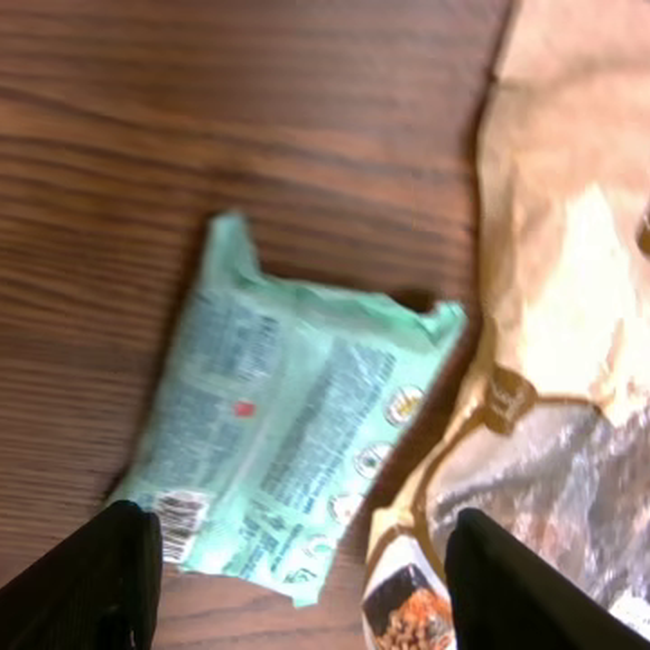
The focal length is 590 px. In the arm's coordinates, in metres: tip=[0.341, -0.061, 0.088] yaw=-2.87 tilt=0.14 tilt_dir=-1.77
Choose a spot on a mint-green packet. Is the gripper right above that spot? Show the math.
Mint-green packet: pixel (306, 362)
Where the gripper would land: (280, 368)
Gap right in the image: about 0.007 m
Gap up in the image: about 0.002 m
Image right, in the arm's axes = (cos(yaw), sin(yaw)) = (cos(-2.87), sin(-2.87)) = (-0.963, -0.268)
Image up, in the arm's axes = (-sin(yaw), cos(yaw)) = (0.268, -0.963)
Move = gap right * image right + gap up * image up = 0.007 * (-0.963, -0.268) + 0.002 * (0.268, -0.963) = (-0.006, -0.004) m
Target = tip + move = (0.341, -0.061) + (-0.006, -0.004) = (0.335, -0.065) m
Distance to move = sqrt((-0.006)^2 + (-0.004)^2) = 0.007 m
Lined up (within 0.02 m)? 0.007 < 0.02, so yes
